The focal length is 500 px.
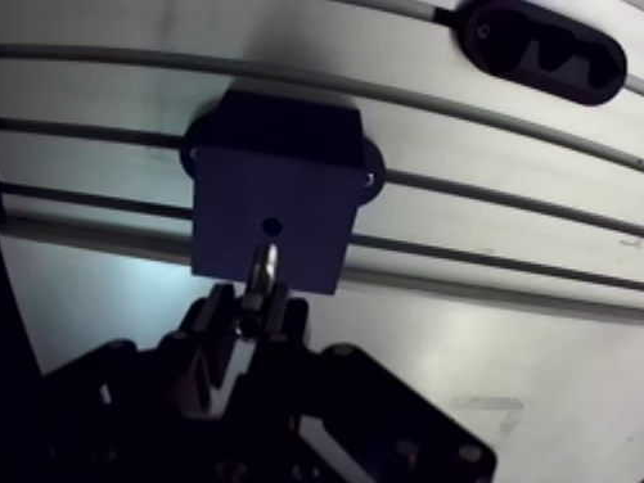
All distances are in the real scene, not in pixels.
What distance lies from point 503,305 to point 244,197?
21.8 cm

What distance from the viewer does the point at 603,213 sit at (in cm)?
30.2

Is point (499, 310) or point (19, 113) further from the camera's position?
point (499, 310)

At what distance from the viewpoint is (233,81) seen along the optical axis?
0.838 feet

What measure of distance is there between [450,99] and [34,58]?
0.245m

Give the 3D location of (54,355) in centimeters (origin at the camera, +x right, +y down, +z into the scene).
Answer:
(-23.6, 9.8, 37.8)

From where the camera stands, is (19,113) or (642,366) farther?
(642,366)

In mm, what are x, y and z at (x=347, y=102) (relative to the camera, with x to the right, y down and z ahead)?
(14, -76, 263)

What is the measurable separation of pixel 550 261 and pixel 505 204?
2.56 inches

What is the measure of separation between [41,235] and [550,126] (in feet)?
1.119

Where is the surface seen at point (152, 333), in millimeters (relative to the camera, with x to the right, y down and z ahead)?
(-131, 70, 359)

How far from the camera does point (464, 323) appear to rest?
0.351 meters

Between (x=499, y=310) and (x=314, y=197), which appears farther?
(x=499, y=310)

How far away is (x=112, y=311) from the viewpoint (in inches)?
13.59

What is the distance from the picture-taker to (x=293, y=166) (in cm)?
20.9

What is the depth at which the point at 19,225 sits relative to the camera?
30.7 cm

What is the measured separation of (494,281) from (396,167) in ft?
0.401

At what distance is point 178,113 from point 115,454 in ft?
0.719

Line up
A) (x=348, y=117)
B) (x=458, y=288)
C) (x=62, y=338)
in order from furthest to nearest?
1. (x=62, y=338)
2. (x=458, y=288)
3. (x=348, y=117)

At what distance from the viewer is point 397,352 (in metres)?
0.373

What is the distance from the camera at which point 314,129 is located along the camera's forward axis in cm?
23.4

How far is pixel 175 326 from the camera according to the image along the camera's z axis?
0.354 meters

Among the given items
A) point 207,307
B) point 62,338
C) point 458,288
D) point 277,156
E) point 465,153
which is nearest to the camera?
point 207,307
